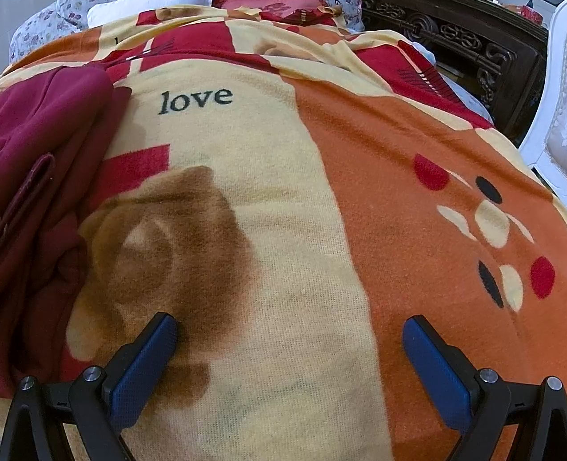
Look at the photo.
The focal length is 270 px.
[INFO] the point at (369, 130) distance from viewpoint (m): 0.20
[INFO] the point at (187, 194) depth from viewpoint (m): 0.15
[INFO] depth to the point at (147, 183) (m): 0.15
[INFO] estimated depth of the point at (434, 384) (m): 0.07
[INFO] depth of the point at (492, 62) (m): 0.52
